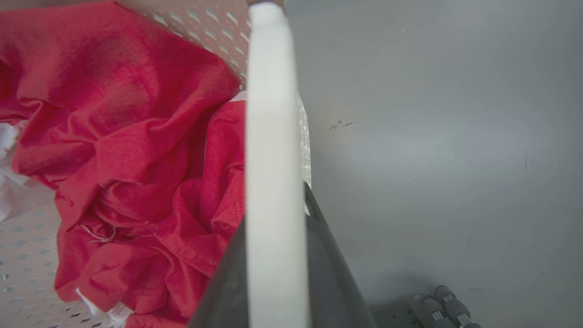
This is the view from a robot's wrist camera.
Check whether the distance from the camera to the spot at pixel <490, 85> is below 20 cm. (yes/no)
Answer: No
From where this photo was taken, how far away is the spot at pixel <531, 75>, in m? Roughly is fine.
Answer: ~0.28 m
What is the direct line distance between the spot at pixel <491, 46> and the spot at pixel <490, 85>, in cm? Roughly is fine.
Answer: ~5 cm
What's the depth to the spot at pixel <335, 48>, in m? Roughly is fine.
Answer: ~0.33 m
